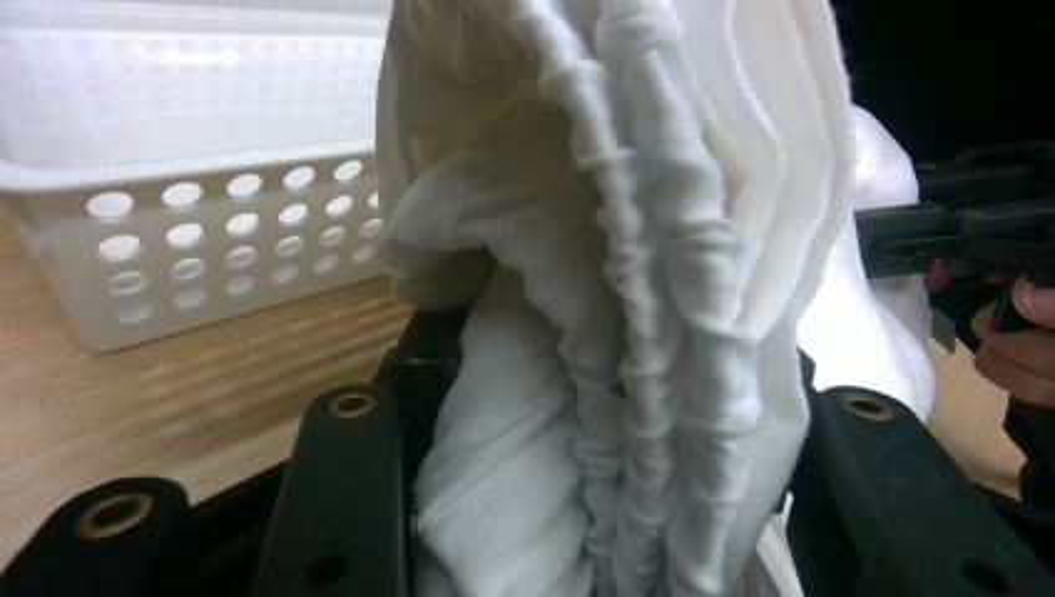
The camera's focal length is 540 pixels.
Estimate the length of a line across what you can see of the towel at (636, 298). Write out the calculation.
Physical size ≈ 6.0 cm
Edges: (406, 298), (809, 298)
Apparent size = 809 - 406 = 403 px
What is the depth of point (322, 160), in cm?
15.2
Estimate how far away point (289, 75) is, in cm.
28.2
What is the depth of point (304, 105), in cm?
27.3
